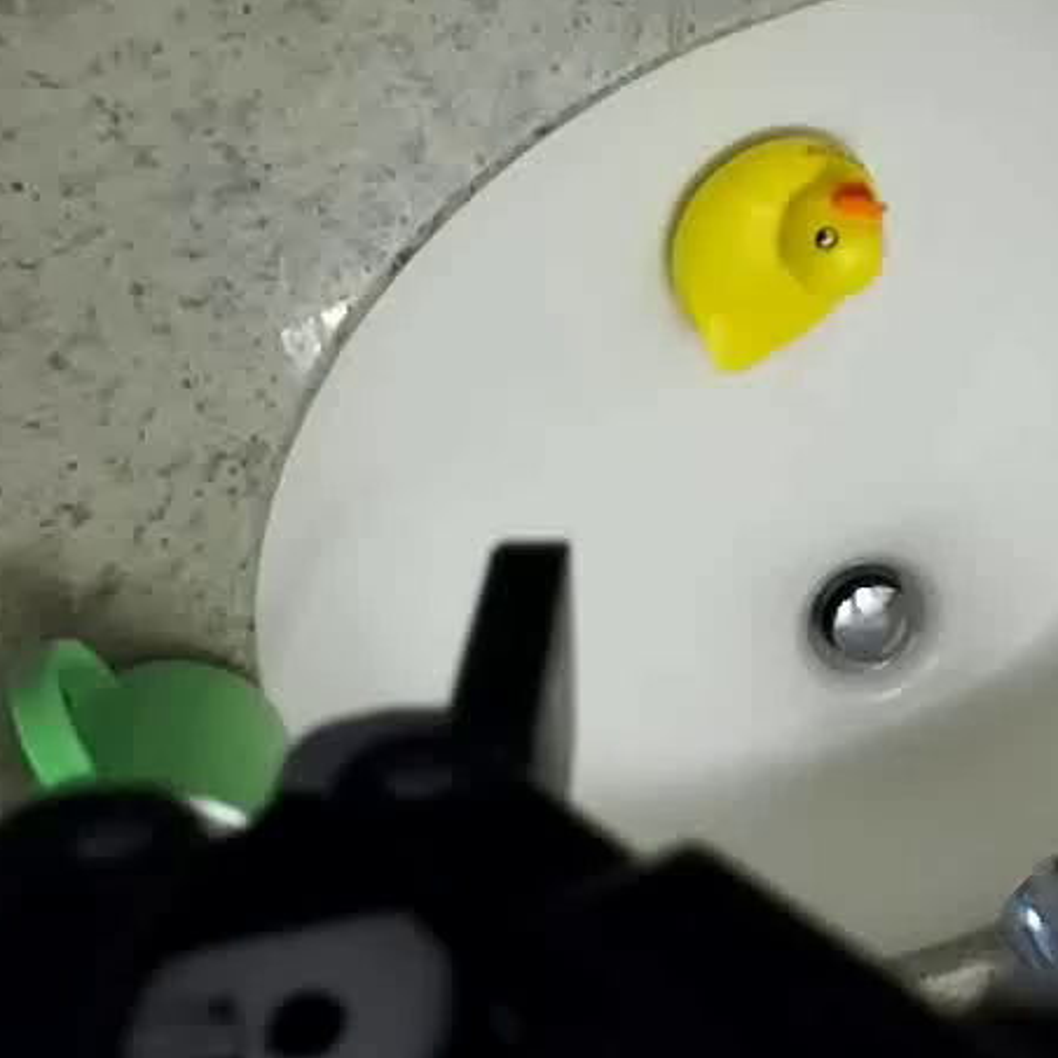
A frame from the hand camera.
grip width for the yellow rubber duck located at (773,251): 6.9cm
